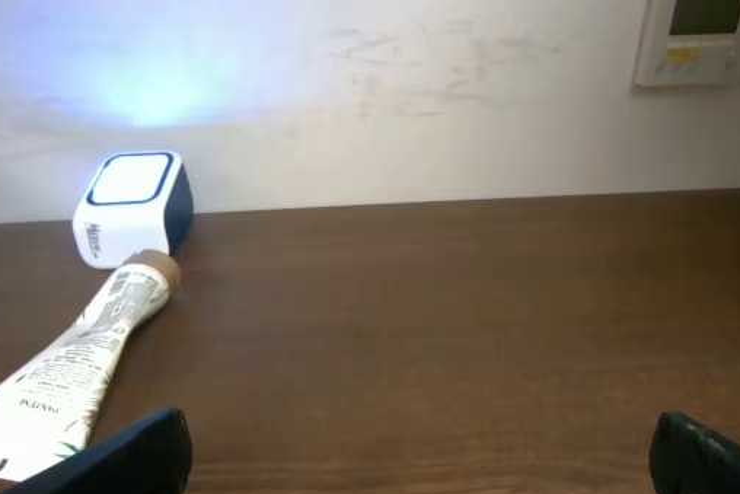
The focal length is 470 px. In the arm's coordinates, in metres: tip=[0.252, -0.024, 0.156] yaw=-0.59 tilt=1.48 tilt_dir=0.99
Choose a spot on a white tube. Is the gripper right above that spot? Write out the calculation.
White tube: pixel (25, 427)
Spot straight below the gripper: below the picture
Gap right in the picture ~ -0.242 m
Gap up in the picture ~ 0.127 m
Picture right, in the arm's axes = (cos(yaw), sin(yaw)) = (cos(-0.59), sin(-0.59)) = (0.831, -0.556)
Picture up, in the arm's axes = (-sin(yaw), cos(yaw)) = (0.556, 0.831)
Move = gap right * picture right + gap up * picture up = -0.242 * (0.831, -0.556) + 0.127 * (0.556, 0.831) = (-0.130, 0.240) m
New position = tip + move = (0.252, -0.024) + (-0.130, 0.240) = (0.122, 0.216) m
Distance to move = sqrt((-0.130)**2 + 0.240**2) = 0.273 m
Lined up (within 0.02 m)? 0.273 >= 0.02, so no
